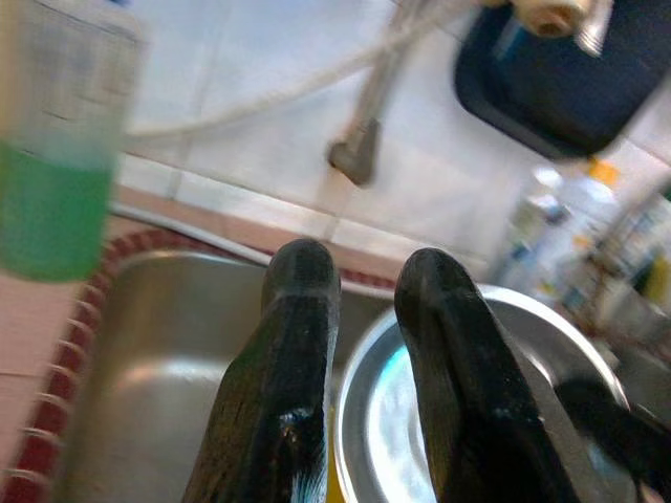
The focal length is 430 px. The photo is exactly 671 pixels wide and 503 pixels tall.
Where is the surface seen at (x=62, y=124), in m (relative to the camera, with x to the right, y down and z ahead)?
(-0.149, -0.069, 0.228)

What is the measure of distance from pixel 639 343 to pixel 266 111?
0.727m

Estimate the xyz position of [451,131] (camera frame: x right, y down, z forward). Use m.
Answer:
(0.139, -0.145, 0.512)

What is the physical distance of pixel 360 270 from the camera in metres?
0.498

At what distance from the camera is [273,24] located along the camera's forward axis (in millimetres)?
397

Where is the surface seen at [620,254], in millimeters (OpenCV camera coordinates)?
(437, 5, 645)

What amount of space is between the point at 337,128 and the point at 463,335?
42.5cm

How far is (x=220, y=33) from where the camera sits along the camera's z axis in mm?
387

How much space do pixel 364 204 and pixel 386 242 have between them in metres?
0.067

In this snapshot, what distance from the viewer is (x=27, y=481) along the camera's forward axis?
17.2cm

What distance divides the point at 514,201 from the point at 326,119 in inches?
12.03

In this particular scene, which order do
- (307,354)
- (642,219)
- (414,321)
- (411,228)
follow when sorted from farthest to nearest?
(642,219) → (411,228) → (414,321) → (307,354)

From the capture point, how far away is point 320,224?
516 millimetres

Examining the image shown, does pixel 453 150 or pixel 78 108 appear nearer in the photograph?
pixel 78 108

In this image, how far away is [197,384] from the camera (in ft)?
1.430

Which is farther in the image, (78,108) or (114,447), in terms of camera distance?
(114,447)

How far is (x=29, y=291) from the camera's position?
0.844ft

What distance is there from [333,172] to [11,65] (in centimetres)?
31.8

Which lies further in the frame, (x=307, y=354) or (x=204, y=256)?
(x=204, y=256)

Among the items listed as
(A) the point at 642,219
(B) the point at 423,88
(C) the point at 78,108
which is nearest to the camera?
(C) the point at 78,108

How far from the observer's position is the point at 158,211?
0.414 m

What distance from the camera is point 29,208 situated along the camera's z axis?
24.5cm

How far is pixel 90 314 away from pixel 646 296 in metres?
0.754
